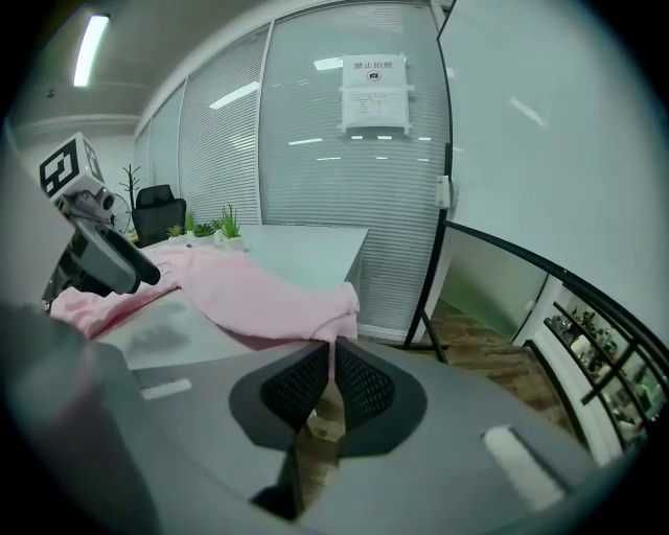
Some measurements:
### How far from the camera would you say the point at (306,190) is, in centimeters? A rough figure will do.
83 centimeters

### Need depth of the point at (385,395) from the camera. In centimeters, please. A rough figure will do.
6 centimeters

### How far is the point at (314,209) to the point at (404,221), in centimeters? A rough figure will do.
49 centimeters

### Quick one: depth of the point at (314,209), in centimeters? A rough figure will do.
85 centimeters

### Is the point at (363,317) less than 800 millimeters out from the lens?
no

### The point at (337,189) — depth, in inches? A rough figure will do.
31 inches

